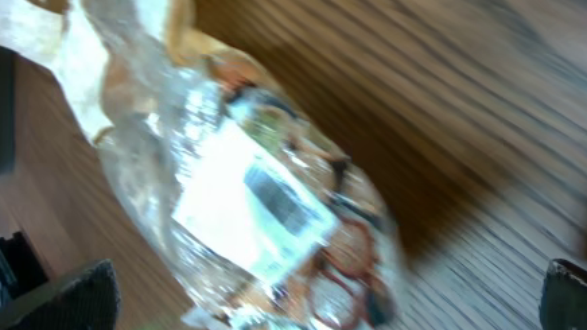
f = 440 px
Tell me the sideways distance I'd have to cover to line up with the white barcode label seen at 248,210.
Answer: 2.3 cm left
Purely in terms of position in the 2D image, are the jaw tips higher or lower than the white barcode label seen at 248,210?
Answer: lower
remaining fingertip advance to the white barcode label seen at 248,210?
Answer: 3.3 cm
